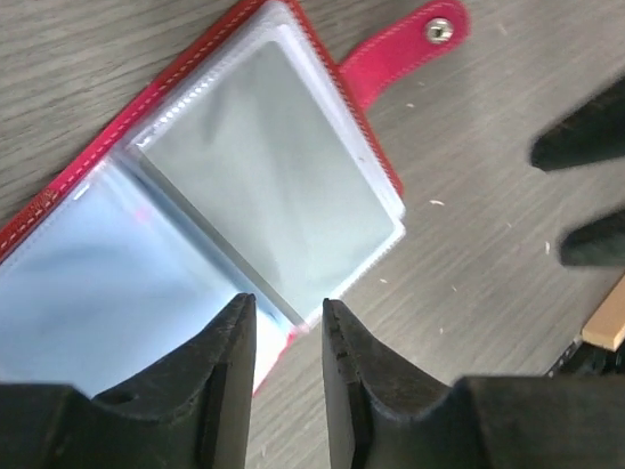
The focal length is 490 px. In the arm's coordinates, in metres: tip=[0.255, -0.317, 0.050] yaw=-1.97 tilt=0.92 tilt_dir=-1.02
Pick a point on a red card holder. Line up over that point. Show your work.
Red card holder: pixel (400, 49)
Going straight down, the gripper lands at: (228, 283)
Error right in the image ≈ 0.071 m
Error up in the image ≈ 0.086 m
Image right, in the arm's axes = (cos(yaw), sin(yaw)) = (cos(-1.97), sin(-1.97)) = (-0.389, -0.921)
Image up, in the arm's axes = (-sin(yaw), cos(yaw)) = (0.921, -0.389)
Move = error right · image right + error up · image up = 0.071 · (-0.389, -0.921) + 0.086 · (0.921, -0.389) = (0.052, -0.099) m
Goal = tip + move = (0.255, -0.317) + (0.052, -0.099) = (0.307, -0.416) m
Length of the move = √(0.052² + (-0.099)²) = 0.112 m
Lined up before moving (within 0.02 m)? 0.112 ≥ 0.02, so no
